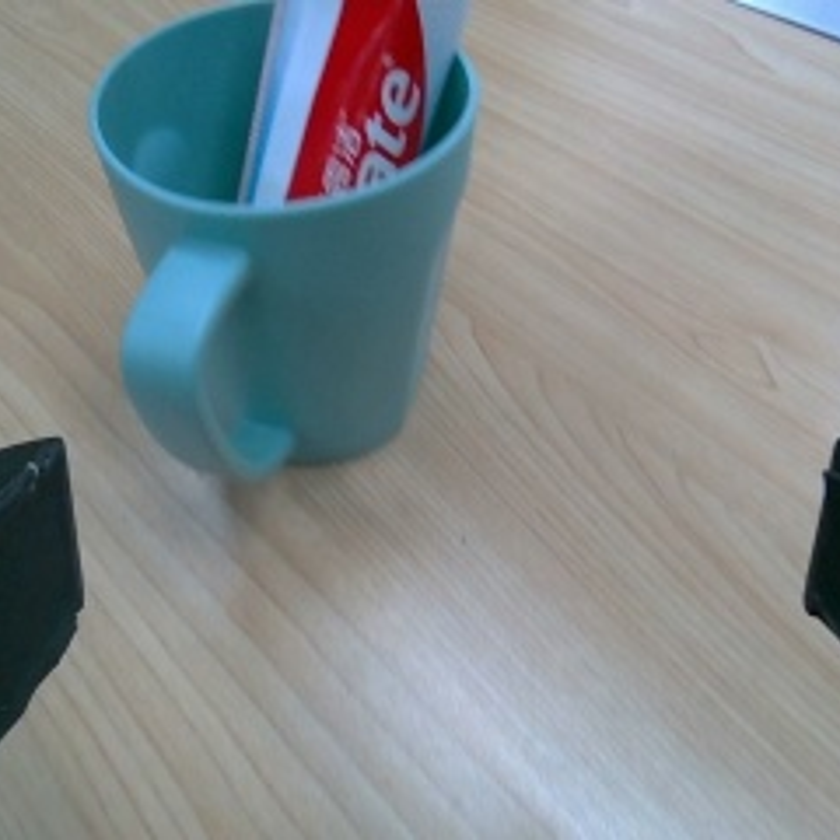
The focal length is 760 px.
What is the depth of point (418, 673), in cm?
19.1
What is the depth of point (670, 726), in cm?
18.2
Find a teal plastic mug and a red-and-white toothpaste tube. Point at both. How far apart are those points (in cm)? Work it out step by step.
Teal plastic mug: pixel (309, 264), depth ≈ 15.2 cm
Red-and-white toothpaste tube: pixel (351, 96), depth ≈ 16.6 cm
Offset in the image plane ≈ 4.1 cm
Depth offset = 16.6 - 15.2 = 1.4 cm
Straight-line distance = √(offset in the image plane² + depth offset²) = √(4.1² + 1.4²) = 4.3 cm
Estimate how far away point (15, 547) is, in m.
0.075
